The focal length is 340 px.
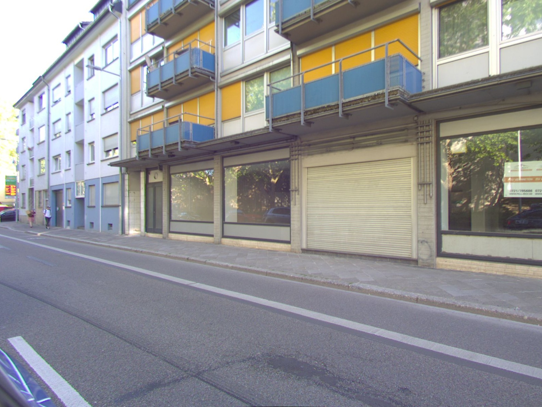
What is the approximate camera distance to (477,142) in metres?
8.16

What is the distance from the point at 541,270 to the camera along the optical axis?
6332 millimetres

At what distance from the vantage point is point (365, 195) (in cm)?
899

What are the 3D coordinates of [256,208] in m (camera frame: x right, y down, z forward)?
(-0.80, 0.30, 20.10)

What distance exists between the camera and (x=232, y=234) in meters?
12.8

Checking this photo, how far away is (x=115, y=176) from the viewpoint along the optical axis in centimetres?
1997

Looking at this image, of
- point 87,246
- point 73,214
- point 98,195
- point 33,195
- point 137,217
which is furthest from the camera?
point 33,195

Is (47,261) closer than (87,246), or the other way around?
(47,261)

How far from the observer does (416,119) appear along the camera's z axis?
26.1 feet

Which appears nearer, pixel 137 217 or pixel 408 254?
pixel 408 254

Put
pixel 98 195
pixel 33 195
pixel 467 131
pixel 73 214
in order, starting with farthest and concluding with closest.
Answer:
pixel 33 195, pixel 73 214, pixel 98 195, pixel 467 131

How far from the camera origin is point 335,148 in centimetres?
943

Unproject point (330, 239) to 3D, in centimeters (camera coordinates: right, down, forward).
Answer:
(174, 102, 972)

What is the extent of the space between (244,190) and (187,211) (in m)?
3.84

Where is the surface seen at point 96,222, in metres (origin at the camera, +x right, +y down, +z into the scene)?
(-11.08, 1.19, 22.04)

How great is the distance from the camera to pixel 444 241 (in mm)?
7594

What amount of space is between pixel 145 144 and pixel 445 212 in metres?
11.7

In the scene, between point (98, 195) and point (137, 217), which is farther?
point (98, 195)

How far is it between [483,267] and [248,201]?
13954 millimetres

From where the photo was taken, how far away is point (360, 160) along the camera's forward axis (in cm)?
904

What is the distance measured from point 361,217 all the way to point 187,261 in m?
5.34

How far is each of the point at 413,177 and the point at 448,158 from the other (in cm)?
101

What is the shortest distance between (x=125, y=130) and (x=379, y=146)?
15.2 m
